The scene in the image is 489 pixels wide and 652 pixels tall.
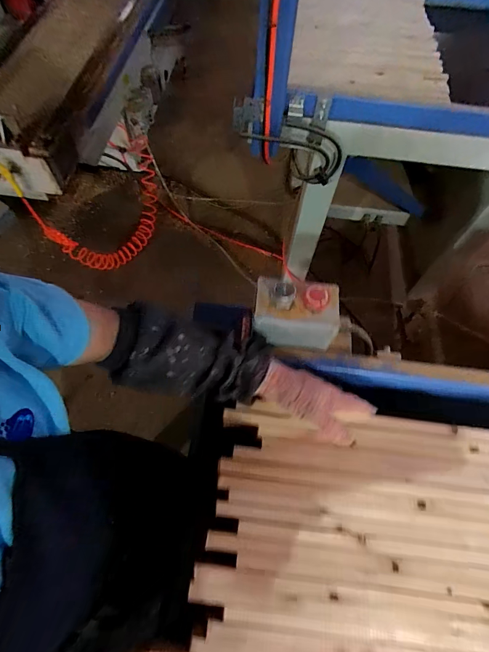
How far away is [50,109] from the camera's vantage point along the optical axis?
1329 mm

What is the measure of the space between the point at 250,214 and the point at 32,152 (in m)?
1.250

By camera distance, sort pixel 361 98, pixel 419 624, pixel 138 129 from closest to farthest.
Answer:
pixel 419 624 → pixel 361 98 → pixel 138 129

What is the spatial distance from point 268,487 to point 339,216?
145.2cm

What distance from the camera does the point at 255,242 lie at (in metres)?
1.952

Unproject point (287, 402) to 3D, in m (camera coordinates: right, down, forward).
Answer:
(0.060, 0.105, 0.473)

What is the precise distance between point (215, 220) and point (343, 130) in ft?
3.715

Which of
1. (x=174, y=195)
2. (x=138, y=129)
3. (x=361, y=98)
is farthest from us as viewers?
(x=174, y=195)

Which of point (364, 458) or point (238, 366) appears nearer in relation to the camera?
point (238, 366)

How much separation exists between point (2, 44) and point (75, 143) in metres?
0.912

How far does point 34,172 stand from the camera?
3.808ft

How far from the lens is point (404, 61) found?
1024mm

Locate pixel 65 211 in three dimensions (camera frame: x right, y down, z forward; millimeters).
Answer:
(-973, -625, 1864)

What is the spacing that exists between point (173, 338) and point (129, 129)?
1729mm

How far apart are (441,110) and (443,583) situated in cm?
103.4

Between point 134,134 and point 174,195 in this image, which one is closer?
point 134,134

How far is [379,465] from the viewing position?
492 millimetres

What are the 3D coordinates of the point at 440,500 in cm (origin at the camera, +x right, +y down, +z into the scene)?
(27.0, 23.9, 47.2)

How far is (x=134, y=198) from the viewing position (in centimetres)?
187.6

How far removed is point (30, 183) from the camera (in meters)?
1.193

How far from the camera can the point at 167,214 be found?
6.095 feet

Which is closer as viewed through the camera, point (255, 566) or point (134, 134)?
point (255, 566)

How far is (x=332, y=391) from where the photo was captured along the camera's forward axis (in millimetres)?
502
